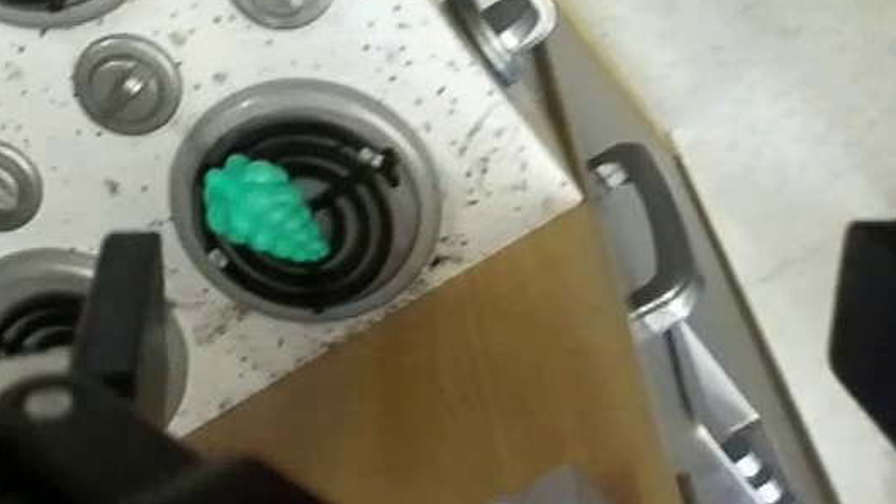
Is the width of the bumpy green toy smaller than 70 millimetres? (Y/N) Y
Would moving the bumpy green toy left or right bring it to the horizontal centre of the image? Right
